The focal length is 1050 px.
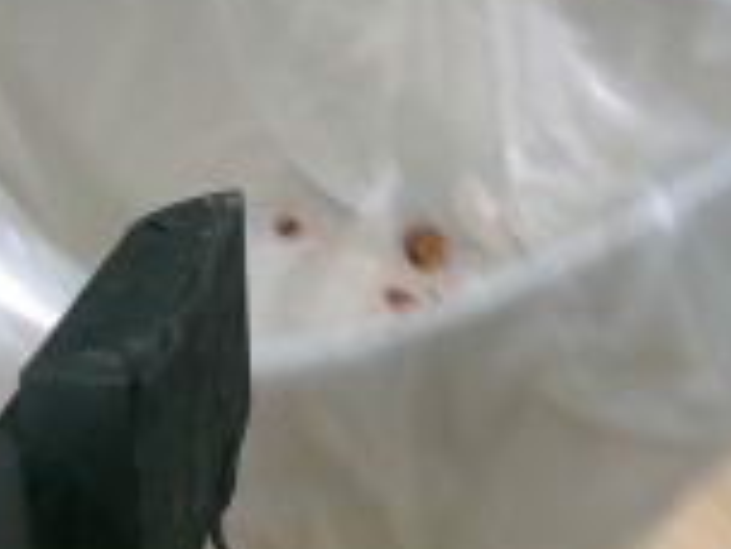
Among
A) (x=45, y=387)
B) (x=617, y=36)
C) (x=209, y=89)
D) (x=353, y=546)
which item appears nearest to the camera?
(x=45, y=387)

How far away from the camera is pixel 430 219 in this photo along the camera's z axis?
405mm

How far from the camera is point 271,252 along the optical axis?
0.412 meters

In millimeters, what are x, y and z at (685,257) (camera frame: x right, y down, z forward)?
(58, -3, 187)

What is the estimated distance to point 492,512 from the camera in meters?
0.223

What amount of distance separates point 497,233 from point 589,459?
18.5 centimetres

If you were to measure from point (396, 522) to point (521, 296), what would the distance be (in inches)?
2.71

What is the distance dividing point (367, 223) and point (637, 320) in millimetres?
228

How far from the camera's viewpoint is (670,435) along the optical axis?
0.207 meters

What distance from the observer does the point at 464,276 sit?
1.335 ft

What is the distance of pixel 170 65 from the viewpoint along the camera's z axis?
1.105 feet

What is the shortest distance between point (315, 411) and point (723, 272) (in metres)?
0.081

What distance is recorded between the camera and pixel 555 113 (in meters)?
0.332

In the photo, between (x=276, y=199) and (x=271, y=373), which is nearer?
(x=271, y=373)

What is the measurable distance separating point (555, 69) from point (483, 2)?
1.38 inches

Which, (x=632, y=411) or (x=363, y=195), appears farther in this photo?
(x=363, y=195)

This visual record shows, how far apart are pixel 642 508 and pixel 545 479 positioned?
0.026 m

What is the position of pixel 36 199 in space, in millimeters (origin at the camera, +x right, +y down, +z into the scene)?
(-96, -22, 312)

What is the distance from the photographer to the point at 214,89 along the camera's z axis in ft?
1.161

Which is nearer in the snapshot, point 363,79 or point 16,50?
point 16,50

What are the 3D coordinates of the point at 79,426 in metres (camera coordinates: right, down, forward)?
(-0.018, 0.010, 0.069)

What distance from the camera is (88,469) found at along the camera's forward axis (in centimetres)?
7.0

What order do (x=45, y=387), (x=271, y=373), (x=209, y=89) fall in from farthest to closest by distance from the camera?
(x=209, y=89) > (x=271, y=373) > (x=45, y=387)
